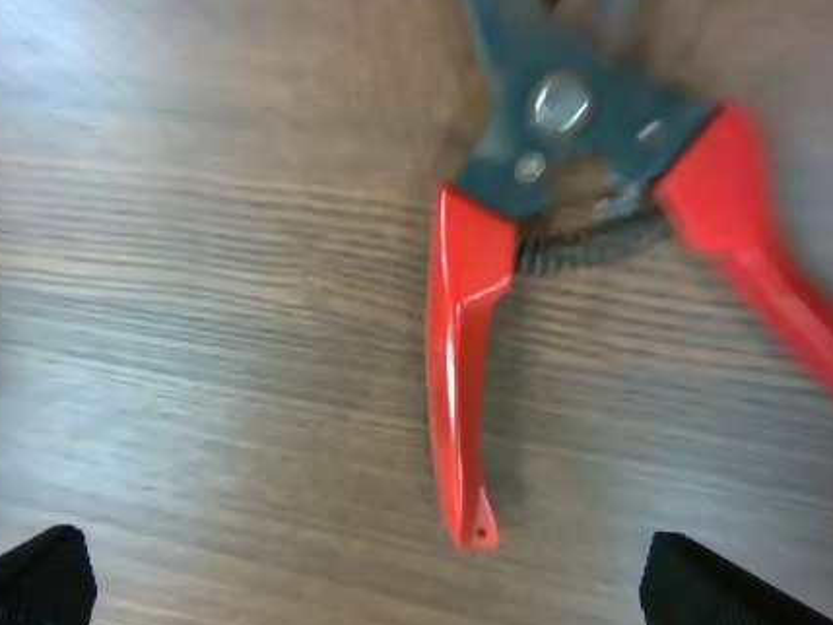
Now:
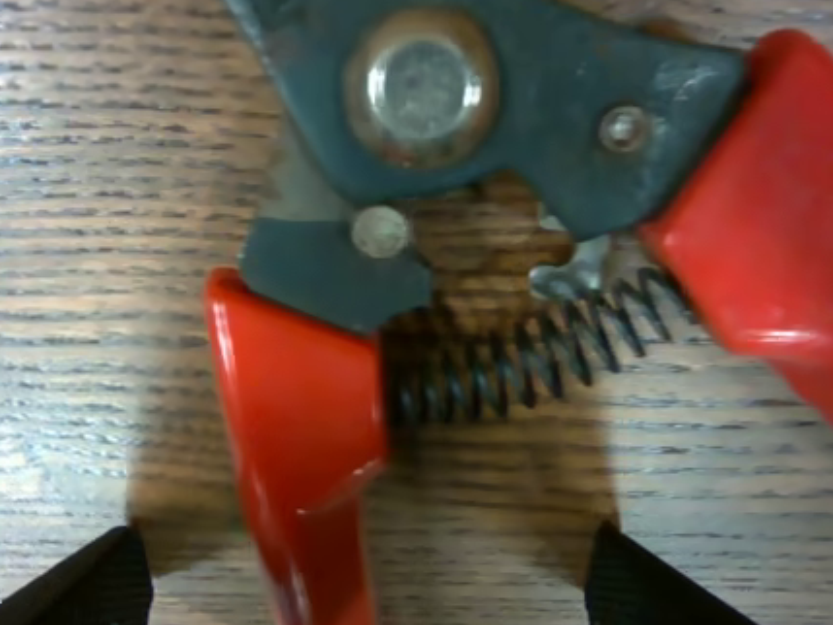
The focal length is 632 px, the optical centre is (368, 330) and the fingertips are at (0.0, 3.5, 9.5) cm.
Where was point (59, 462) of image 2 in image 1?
[318, 284]
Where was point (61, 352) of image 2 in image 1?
[338, 220]
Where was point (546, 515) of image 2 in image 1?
[586, 357]
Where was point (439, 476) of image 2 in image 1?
[529, 323]
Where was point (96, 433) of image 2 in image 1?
[344, 270]
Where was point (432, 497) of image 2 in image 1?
[522, 334]
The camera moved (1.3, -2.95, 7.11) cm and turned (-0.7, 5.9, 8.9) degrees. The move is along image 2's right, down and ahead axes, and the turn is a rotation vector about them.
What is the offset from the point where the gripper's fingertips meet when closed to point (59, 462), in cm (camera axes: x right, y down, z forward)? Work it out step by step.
In image 1: (318, 284)
Lens distortion: small
Without the rotation = (318, 284) rotated by (0.7, -5.9, -8.9) degrees = (245, 289)
Disparity in x = 245 − 59 = 186 px
Pixels from centre = 245 − 368 = -123 px
Depth = (focal length × move right − pixels from centre × move ahead) / disparity = (632 × 1.3 − (-123) × 7.11) / 186 = (821.6 − (-874.53)) / 186 = 1696.13 / 186 = 9.1 cm
Right of the camera = (x − centre x) × depth / focal length = (59 − 368) × 9.1 / 632 = -4.4 cm
Down from the camera = (y − centre y) × depth / focal length = (462 − 330) × 9.1 / 632 = 1.9 cm
Offset = (right, down, depth) − fingertips = (-4.4, 1.9, 9.1) − (0.0, 3.5, 9.5) = (-4.4, -1.6, -0.4) cm
Would closing now pinch that exact spot? maybe
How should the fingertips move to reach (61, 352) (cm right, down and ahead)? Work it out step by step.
In image 1: (338, 220)
Lens distortion: small
Without the rotation = (338, 220) rotated by (0.7, -5.9, -8.9) degrees = (255, 222)
Disparity in x = 255 − 61 = 194 px
Pixels from centre = 255 − 368 = -113 px
Depth = (focal length × move right − pixels from centre × move ahead) / disparity = (632 × 1.3 − (-113) × 7.11) / 194 = (821.6 − (-803.43)) / 194 = 1625.03 / 194 = 8.4 cm
Right of the camera = (x − centre x) × depth / focal length = (61 − 368) × 8.4 / 632 = -4.1 cm
Down from the camera = (y − centre y) × depth / focal length = (352 − 330) × 8.4 / 632 = 0.3 cm
Offset = (right, down, depth) − fingertips = (-4.1, 0.3, 8.4) − (0.0, 3.5, 9.5) = (-4.1, -3.2, -1.1) cm
Would closing now pinch that exact spot? no
